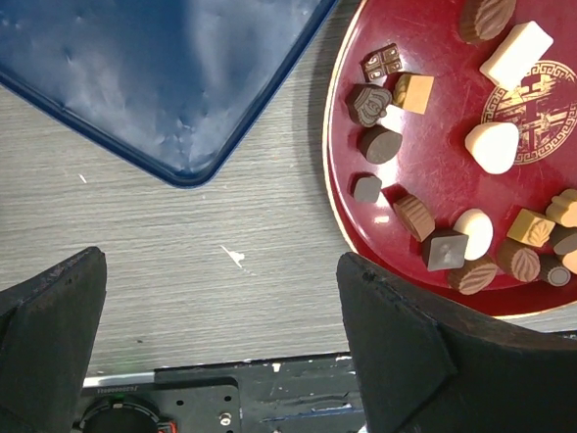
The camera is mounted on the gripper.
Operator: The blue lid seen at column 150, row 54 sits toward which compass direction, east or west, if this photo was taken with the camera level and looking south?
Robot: east
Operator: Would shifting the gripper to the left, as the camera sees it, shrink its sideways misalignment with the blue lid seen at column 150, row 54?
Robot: yes
